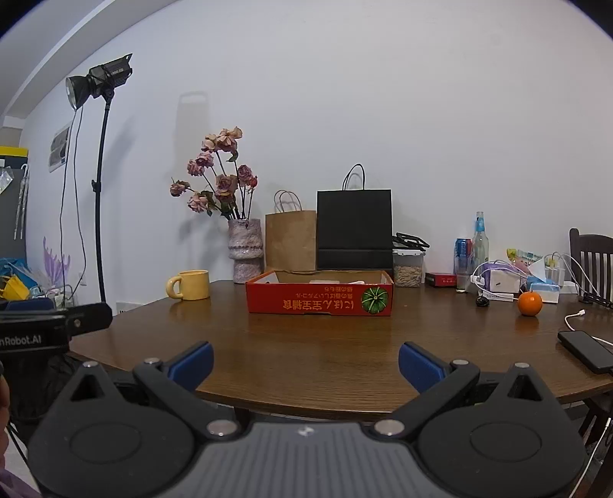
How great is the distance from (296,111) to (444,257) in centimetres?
81.5

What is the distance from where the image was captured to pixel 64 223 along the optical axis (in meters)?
1.456

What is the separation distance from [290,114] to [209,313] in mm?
844

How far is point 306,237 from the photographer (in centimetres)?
101.1

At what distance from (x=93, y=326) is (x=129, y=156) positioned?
1.539 metres

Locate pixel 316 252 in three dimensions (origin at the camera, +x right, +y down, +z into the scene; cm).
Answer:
(3.1, -8.1, 97.3)

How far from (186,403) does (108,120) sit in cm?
197.5

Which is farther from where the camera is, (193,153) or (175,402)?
(193,153)

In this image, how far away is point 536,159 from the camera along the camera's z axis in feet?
2.638

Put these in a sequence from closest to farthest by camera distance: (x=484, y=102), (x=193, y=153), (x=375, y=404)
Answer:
1. (x=375, y=404)
2. (x=484, y=102)
3. (x=193, y=153)

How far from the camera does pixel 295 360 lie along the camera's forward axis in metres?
0.402

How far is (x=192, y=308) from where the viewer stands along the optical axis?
2.282ft

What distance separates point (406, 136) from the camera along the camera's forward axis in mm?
934

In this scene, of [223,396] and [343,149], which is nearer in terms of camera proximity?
[223,396]

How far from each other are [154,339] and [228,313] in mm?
211

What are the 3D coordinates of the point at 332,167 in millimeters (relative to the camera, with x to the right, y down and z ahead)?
(93, -409, 1018)

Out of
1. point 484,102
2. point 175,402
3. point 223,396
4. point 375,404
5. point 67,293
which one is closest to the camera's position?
point 175,402

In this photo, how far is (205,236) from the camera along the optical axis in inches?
46.74

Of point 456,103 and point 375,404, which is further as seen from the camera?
point 456,103

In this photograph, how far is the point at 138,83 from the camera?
3.852ft

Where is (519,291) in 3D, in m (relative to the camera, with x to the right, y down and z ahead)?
(0.605, 0.043, 0.651)

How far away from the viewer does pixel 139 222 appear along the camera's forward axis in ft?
4.169

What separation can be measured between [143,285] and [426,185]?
1.401 metres
